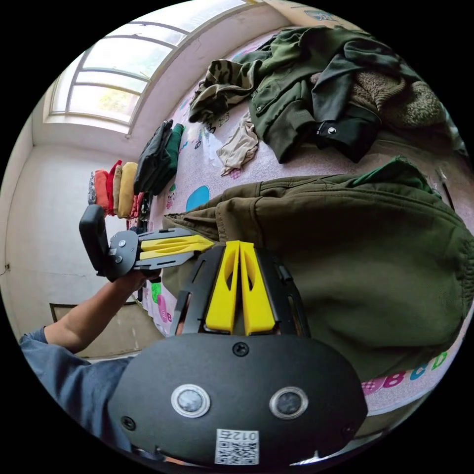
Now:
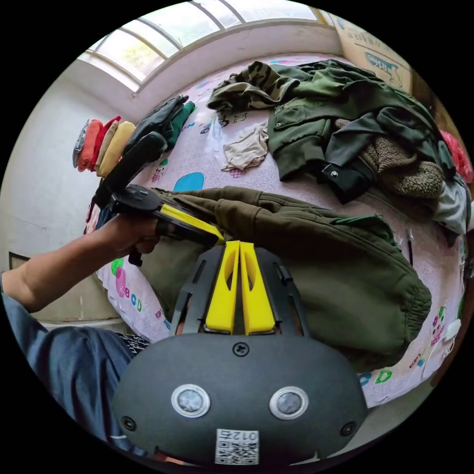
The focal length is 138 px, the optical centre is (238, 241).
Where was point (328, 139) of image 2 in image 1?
[310, 99]
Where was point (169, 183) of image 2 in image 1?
[181, 206]
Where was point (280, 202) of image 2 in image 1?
[284, 185]
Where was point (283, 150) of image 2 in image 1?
[271, 130]
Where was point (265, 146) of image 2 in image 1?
[254, 135]
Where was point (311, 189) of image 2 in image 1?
[317, 160]
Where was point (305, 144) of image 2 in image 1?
[289, 114]
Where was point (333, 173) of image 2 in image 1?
[330, 130]
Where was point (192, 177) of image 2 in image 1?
[198, 192]
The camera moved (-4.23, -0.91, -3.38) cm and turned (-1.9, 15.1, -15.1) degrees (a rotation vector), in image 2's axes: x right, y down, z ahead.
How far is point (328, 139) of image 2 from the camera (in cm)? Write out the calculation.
In image 1: (310, 99)
Lens distortion: too large to triangulate
Depth by eye ≈ 22.1 cm
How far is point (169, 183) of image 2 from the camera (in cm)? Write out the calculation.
In image 1: (181, 206)
Lens distortion: too large to triangulate
Depth by eye ≈ 50.9 cm
